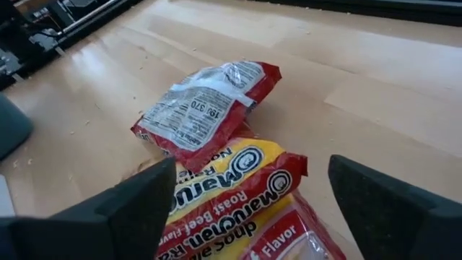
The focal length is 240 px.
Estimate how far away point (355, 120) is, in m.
0.204
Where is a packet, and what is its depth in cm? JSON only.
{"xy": [190, 123], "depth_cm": 18.1}
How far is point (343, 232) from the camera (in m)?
0.155
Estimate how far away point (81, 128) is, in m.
0.327
